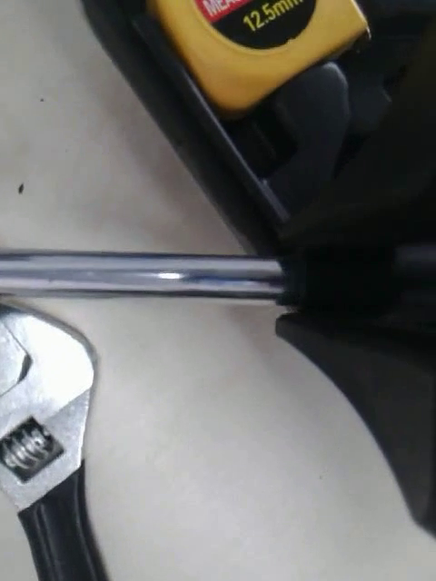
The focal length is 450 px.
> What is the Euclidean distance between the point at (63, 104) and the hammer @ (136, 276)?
81 millimetres
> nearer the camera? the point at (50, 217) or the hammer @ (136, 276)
The hammer @ (136, 276)
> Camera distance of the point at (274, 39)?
130 millimetres
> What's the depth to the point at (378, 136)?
71 millimetres
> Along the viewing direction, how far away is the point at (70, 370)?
142 millimetres
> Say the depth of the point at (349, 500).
162 millimetres
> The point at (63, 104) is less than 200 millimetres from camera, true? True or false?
True
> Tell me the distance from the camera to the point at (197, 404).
155 millimetres
